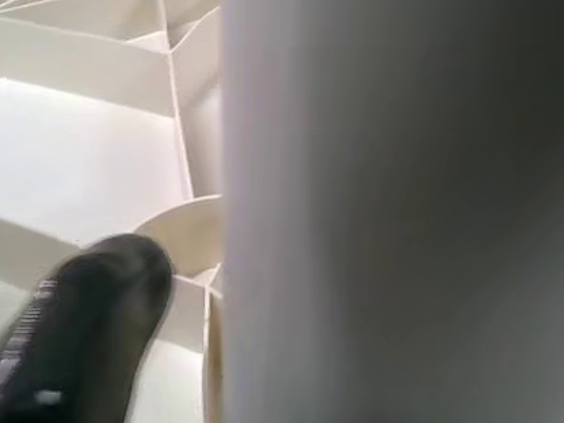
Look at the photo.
(1) how far apart the spot at pixel [88, 274] and the spot at pixel [365, 150]
In m, please.
Solution: 0.040
(2) please estimate depth for the spot at pixel [94, 300]
In m, please.
Solution: 0.072
(3) What is the depth value of the spot at pixel [21, 349]? In m, please.
Solution: 0.060
(4) Need depth of the spot at pixel [378, 193] from the camera. In m, please.
Solution: 0.062
(5) what is distance of the spot at pixel [144, 348] to the camera
In m, please.
Solution: 0.082
(6) Let me know the depth of the spot at pixel [332, 217]. In m, please.
Solution: 0.067
(7) Find the distance between the spot at pixel [365, 150] and the camera. In m, please.
Solution: 0.062
